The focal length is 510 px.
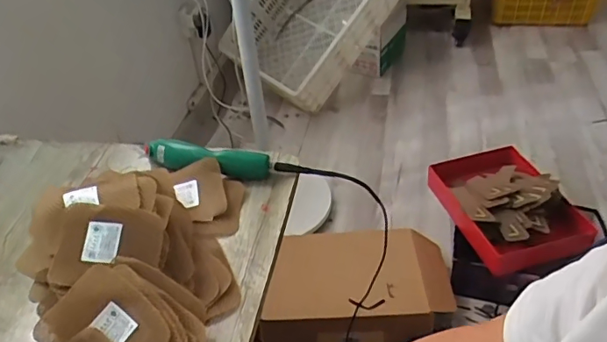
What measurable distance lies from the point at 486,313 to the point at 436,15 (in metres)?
1.660

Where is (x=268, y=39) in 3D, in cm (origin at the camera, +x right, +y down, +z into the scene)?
(-14.7, -55.6, 215.9)

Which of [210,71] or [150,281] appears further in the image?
[210,71]

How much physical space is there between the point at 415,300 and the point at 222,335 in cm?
66.0

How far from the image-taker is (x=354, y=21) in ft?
5.872

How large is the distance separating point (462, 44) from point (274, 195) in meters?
1.783

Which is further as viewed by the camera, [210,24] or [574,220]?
[210,24]

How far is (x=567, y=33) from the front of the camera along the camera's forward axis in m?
2.343

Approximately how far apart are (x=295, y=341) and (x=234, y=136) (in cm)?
82.6

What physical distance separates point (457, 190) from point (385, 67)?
90.4cm

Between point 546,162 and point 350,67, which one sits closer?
point 546,162

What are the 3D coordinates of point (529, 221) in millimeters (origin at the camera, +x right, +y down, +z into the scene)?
(495, 111, 1117)

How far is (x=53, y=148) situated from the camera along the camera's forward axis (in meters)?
0.904

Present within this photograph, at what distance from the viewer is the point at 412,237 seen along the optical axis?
1.274 m

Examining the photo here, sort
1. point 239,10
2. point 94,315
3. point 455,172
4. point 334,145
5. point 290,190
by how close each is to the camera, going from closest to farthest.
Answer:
point 94,315, point 290,190, point 239,10, point 455,172, point 334,145

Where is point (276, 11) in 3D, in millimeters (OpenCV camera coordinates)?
(-109, -651, 2084)

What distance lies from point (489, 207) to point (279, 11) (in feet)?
4.282

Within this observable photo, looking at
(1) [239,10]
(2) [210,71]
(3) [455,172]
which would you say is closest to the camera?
(1) [239,10]

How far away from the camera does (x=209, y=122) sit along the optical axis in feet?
6.221

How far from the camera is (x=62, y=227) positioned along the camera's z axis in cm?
61.3

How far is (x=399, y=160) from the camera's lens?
1.722 meters

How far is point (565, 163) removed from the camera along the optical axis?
1.621m

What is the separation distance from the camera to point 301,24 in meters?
2.006
